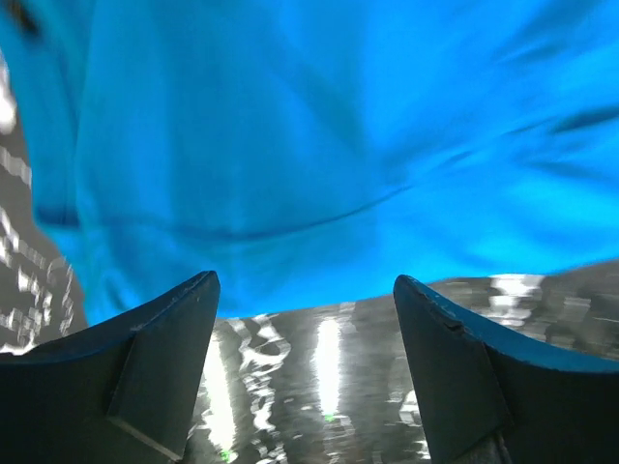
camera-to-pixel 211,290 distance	14.1 centimetres
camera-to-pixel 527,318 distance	25.0 centimetres
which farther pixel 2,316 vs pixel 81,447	Pixel 2,316
